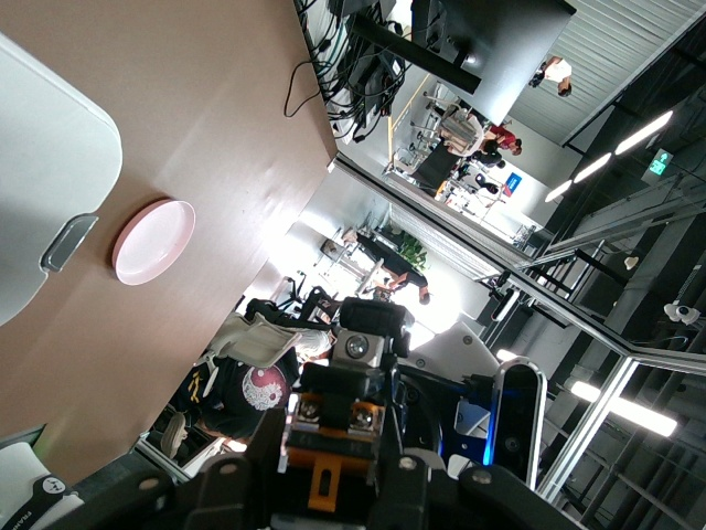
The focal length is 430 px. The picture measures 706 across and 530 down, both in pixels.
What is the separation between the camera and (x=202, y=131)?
775 millimetres

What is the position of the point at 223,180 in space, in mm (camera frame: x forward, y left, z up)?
(944, 295, 196)

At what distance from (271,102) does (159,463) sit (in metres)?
1.286

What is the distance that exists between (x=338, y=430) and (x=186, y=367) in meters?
1.495

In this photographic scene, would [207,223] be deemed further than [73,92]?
Yes

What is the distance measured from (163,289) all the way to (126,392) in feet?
1.186

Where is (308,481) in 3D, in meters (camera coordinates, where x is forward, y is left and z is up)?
(0.134, 0.015, -0.067)

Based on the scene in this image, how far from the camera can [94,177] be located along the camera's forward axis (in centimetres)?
39.1

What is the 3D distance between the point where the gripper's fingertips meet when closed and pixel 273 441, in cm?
3.1

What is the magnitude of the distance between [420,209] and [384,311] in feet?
4.552

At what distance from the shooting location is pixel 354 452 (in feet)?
0.432

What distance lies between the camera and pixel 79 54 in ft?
1.593

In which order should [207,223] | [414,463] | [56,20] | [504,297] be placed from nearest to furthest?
[414,463]
[56,20]
[207,223]
[504,297]

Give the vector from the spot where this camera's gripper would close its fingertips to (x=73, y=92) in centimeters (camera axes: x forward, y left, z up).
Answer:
(17.3, 21.5, 20.3)

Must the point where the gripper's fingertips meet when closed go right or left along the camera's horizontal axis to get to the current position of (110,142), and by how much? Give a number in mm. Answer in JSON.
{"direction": "left", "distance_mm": 213}

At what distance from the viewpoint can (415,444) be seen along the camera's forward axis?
1.247 ft

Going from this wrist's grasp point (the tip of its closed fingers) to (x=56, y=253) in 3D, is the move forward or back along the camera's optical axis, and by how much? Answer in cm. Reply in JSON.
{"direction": "forward", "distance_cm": 23.7}

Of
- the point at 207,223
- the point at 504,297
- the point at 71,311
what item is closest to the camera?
the point at 71,311

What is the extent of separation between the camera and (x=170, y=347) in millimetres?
1240

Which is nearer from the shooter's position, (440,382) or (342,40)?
(440,382)

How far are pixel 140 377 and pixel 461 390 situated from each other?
3.531 feet

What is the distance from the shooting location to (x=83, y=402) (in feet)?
3.171

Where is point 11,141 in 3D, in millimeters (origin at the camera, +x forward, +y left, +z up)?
(308, 251, 93)

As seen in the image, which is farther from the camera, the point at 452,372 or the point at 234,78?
the point at 234,78

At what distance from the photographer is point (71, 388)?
2.915ft

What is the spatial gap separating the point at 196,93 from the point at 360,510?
0.724 m

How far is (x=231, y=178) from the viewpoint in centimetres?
96.7
